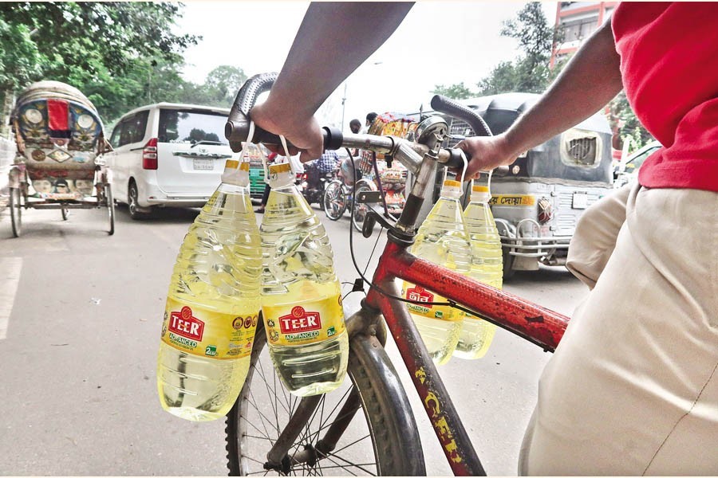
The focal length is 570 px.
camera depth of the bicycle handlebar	77 cm
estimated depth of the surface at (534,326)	67 cm
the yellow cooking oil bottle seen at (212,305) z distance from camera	70 cm
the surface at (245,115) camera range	65 cm
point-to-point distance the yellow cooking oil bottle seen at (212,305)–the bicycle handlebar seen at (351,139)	29 cm
